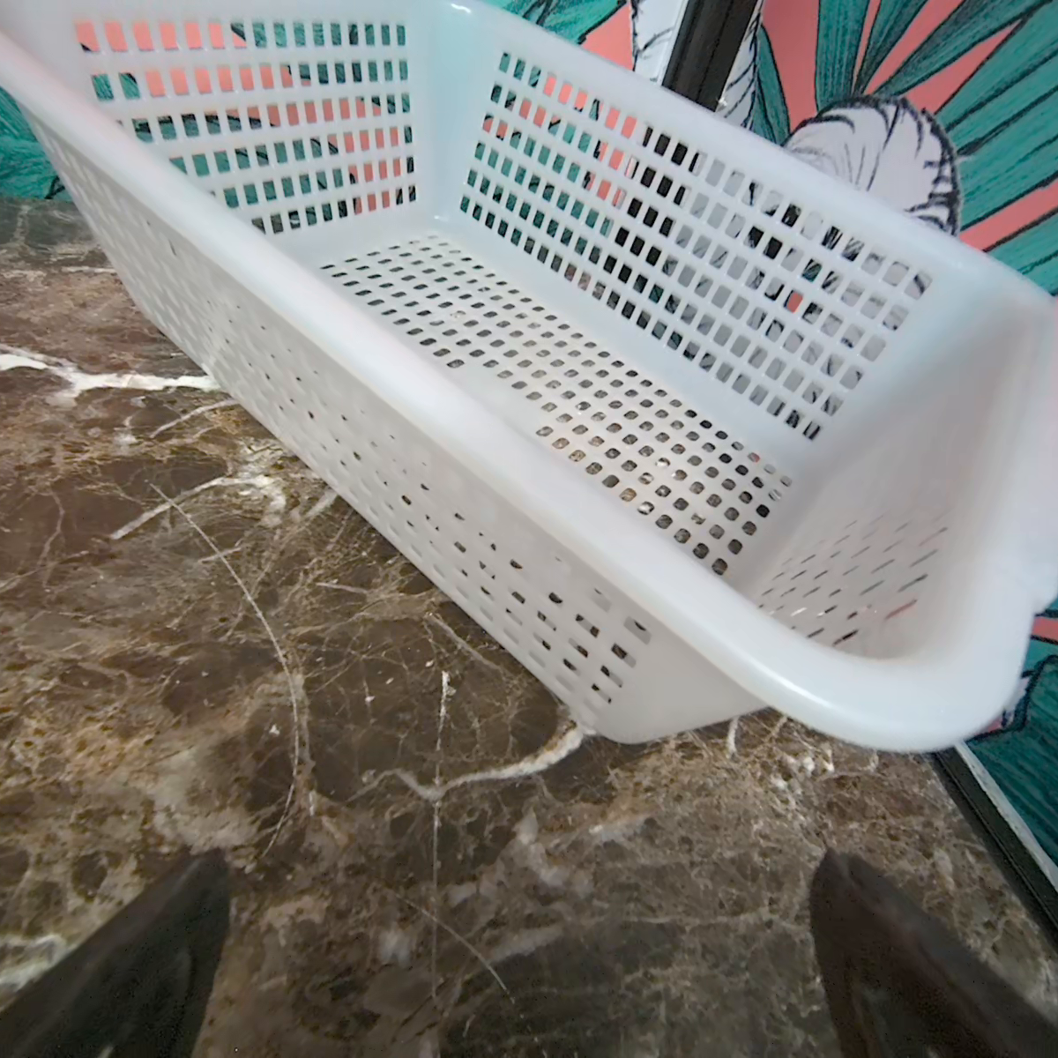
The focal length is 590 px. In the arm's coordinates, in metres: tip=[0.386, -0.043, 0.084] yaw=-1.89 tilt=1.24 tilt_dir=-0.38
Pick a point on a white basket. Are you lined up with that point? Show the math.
White basket: at (696, 409)
Where the gripper would land if it went straight down: (459, 978)
Offset right in the image ≈ 0.107 m
Offset up in the image ≈ 0.240 m
Image right, in the arm's axes = (cos(yaw), sin(yaw)) = (cos(-1.89), sin(-1.89)) = (-0.314, -0.949)
Image up, in the arm's axes = (-sin(yaw), cos(yaw)) = (0.949, -0.314)
Move = offset right * image right + offset up * image up = 0.107 * (-0.314, -0.949) + 0.240 * (0.949, -0.314) = (0.194, -0.177) m
Goal = tip + move = (0.386, -0.043) + (0.194, -0.177) = (0.580, -0.220) m
Length of the move = sqrt(0.194^2 + (-0.177)^2) = 0.263 m
Lined up (within 0.02 m)? 0.263 >= 0.02, so no
